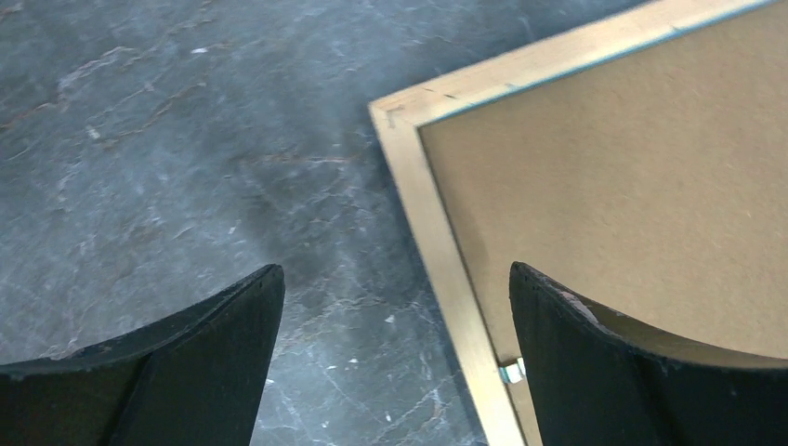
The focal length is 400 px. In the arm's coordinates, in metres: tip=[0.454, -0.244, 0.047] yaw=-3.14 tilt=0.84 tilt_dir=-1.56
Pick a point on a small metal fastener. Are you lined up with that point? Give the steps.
Small metal fastener: at (513, 372)
Where the gripper would land if lowered vertically: (396, 262)
Error right in the picture ≈ 0.051 m
Error up in the picture ≈ -0.047 m
Picture right, in the arm's axes = (cos(yaw), sin(yaw)) = (cos(-3.14), sin(-3.14)) = (-1.000, -0.002)
Picture up, in the arm's axes = (-sin(yaw), cos(yaw)) = (0.002, -1.000)
Move = error right × picture right + error up × picture up = 0.051 × (-1.000, -0.002) + (-0.047) × (0.002, -1.000) = (-0.051, 0.047) m
New position = tip + move = (0.454, -0.244) + (-0.051, 0.047) = (0.403, -0.197) m
Distance to move = √((-0.051)² + 0.047²) = 0.069 m
Lined up (within 0.02 m)? 0.069 ≥ 0.02, so no
